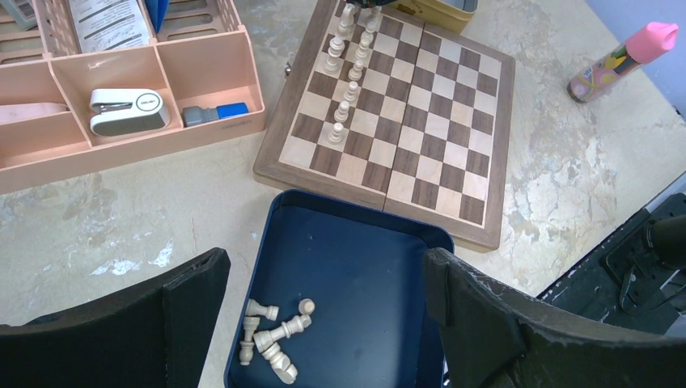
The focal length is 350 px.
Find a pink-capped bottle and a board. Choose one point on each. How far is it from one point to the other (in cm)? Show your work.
Pink-capped bottle: at (651, 42), depth ~ 42.4 cm
Board: at (415, 165), depth ~ 40.1 cm
Difference in the image plane ~ 33.4 cm
Depth difference = 42.4 - 40.1 = 2.3 cm
Total distance = sqrt(difference in the image plane**2 + depth difference**2) = sqrt(33.4**2 + 2.3**2) = 33.5 cm
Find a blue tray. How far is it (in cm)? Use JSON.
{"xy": [341, 250], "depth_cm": 37.5}
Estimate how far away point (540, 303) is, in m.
0.09
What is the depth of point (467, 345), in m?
0.10
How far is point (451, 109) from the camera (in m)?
0.44
